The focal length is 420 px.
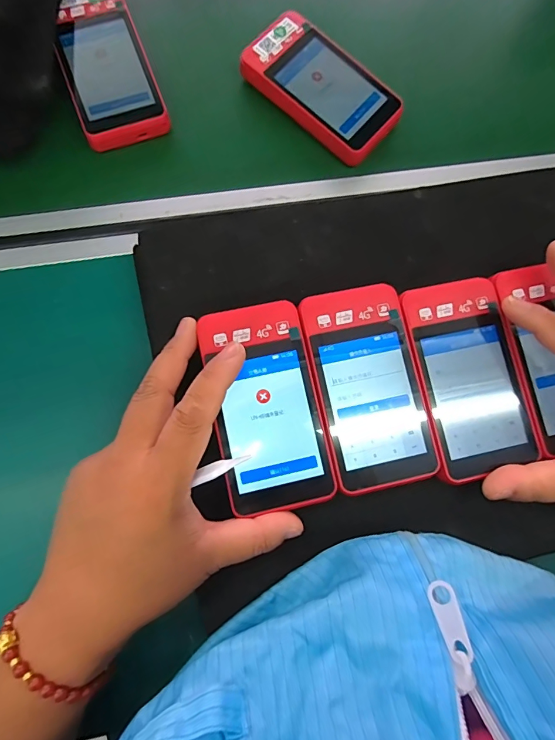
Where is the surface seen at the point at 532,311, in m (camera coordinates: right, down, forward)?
(0.145, -0.033, 0.235)

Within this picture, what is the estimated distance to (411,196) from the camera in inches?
11.36

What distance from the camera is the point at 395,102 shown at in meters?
0.317

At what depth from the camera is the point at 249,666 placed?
162mm

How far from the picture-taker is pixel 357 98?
1.043 feet

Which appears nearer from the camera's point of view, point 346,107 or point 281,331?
point 281,331

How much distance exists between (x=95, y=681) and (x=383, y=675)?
142 millimetres

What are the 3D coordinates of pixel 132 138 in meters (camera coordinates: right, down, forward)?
(-0.107, -0.172, 0.307)

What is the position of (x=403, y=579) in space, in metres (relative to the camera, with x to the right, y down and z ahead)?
(0.054, 0.091, 0.180)

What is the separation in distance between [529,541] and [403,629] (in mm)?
152

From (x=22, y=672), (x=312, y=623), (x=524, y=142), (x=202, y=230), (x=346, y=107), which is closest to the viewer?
(x=312, y=623)

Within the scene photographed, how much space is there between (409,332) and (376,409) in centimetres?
5.1

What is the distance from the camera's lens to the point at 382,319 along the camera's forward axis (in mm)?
252

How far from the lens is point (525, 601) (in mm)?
188

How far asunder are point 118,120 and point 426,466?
318 mm

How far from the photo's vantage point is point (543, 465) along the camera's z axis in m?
0.237

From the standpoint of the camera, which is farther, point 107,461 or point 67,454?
point 67,454

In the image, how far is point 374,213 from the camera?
28.9 centimetres

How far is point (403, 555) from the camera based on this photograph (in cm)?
19.4

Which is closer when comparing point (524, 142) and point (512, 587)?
point (512, 587)

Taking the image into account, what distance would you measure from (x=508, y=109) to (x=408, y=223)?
4.340 feet

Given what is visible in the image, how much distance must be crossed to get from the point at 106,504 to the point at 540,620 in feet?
0.634

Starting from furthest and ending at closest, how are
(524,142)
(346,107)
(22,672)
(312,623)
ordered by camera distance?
1. (524,142)
2. (346,107)
3. (22,672)
4. (312,623)
